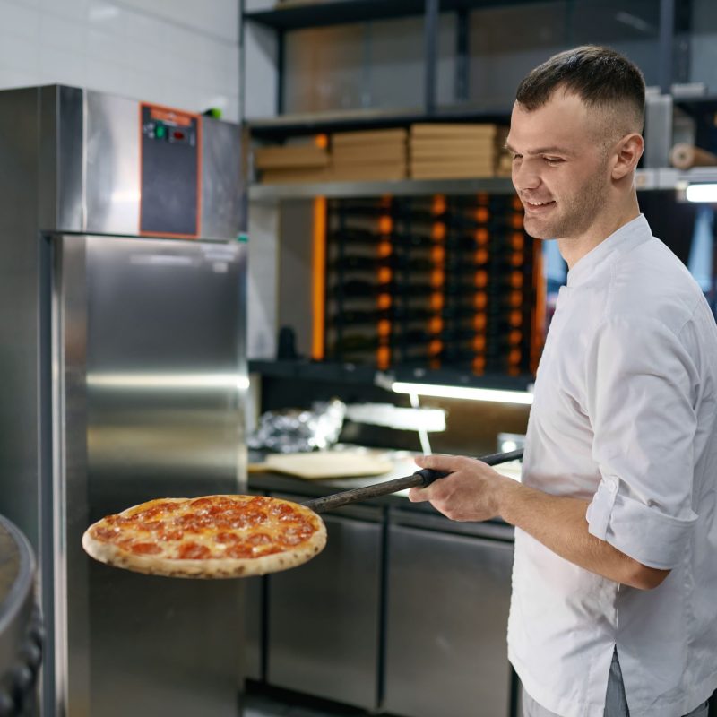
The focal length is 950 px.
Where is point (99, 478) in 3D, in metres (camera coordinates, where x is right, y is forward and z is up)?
(-0.72, 2.65, -0.33)

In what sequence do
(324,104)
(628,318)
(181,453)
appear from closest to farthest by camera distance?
(628,318) → (181,453) → (324,104)

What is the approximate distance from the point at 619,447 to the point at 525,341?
3.88 meters

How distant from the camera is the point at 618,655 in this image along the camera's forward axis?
59.5 inches

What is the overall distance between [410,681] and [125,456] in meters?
1.40

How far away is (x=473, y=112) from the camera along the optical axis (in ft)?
12.1

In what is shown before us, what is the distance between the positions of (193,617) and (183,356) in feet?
2.73

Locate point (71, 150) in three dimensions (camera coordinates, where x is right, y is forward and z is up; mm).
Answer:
(-746, 2473, 541)

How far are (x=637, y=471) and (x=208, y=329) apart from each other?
6.19 ft

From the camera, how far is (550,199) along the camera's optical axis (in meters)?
1.51

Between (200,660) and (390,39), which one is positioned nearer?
(200,660)

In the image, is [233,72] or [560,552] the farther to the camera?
[233,72]

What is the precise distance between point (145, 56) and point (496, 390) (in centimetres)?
187

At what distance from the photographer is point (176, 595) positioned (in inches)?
115

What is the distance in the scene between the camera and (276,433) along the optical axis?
4.06 m

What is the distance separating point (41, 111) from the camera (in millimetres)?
2469

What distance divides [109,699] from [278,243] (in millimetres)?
2366

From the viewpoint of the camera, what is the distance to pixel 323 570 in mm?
3551

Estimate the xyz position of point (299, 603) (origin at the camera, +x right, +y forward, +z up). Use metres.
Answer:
(-0.22, 3.61, -0.93)

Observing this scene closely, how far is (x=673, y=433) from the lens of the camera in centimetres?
134

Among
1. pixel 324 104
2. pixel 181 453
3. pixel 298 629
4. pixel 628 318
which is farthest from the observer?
pixel 324 104

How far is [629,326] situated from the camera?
137 centimetres

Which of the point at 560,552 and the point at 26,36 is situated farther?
the point at 26,36
